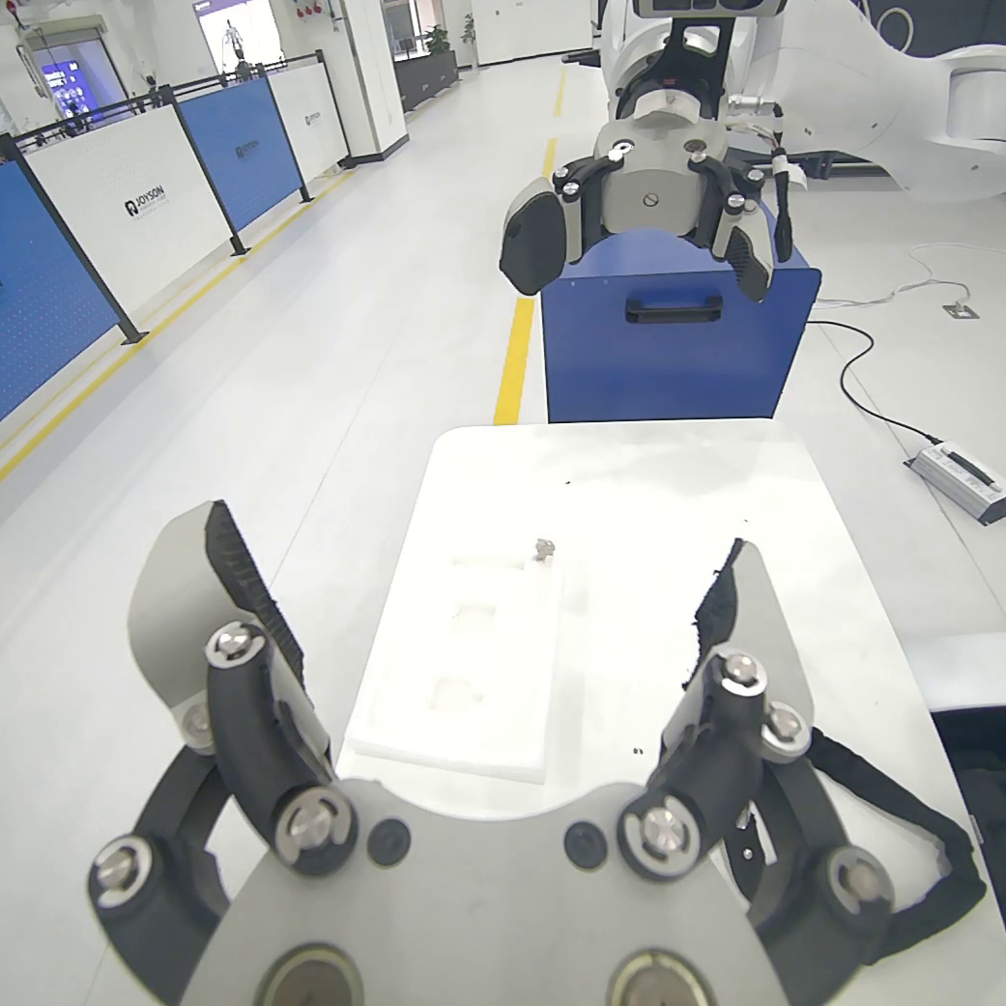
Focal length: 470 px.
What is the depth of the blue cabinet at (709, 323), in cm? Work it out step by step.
True size ≈ 40.4 cm
Edge pixels: (543, 328), (806, 321)
Size in the image = √((806 - 543)² + (328 - 321)²) = 263 px
Distance = focal length · true size / size in the image = 470 · 40.4 / 263 = 72.2 cm
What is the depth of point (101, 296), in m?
2.65
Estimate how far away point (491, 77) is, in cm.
602.0
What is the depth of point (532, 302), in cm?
245.8
